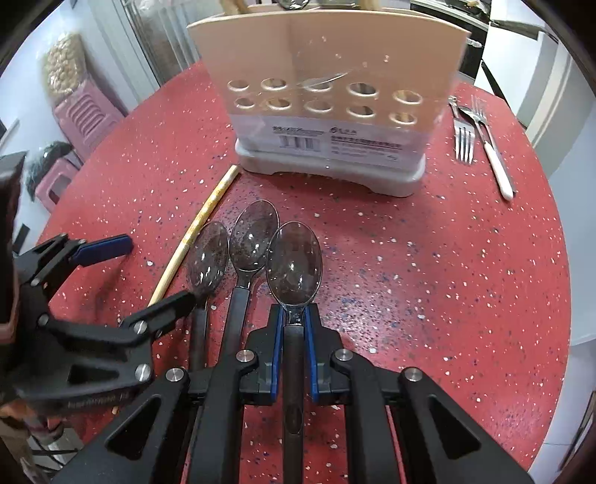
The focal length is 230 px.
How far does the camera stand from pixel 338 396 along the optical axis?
6.7cm

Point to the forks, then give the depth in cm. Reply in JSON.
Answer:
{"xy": [464, 143], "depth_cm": 16.4}

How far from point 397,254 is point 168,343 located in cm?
16.6

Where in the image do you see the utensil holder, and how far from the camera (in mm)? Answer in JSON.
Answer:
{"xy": [328, 93], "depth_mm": 99}

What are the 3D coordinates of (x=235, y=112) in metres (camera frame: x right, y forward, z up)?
(-0.038, 0.131, 0.097)

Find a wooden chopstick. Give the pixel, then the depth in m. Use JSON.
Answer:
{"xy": [194, 233], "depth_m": 0.160}

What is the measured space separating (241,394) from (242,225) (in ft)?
0.351

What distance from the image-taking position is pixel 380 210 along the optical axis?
154 mm

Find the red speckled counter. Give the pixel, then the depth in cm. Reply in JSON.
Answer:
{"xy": [428, 283], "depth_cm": 12.8}

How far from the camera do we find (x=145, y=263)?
161 mm

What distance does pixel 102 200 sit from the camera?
0.211 m

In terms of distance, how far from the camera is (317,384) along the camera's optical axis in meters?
0.069

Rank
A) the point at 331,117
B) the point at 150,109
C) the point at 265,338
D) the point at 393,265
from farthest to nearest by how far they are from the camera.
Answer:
1. the point at 150,109
2. the point at 393,265
3. the point at 331,117
4. the point at 265,338

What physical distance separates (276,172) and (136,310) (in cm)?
15.8

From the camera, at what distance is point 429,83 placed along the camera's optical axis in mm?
73

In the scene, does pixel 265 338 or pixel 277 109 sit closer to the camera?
pixel 265 338

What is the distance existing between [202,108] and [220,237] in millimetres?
237

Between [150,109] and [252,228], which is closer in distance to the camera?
[252,228]

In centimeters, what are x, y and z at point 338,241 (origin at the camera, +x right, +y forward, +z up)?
(3.1, 14.8, 0.9)

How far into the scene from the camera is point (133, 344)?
0.084m

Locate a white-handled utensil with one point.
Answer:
(497, 173)

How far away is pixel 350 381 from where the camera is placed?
0.067m
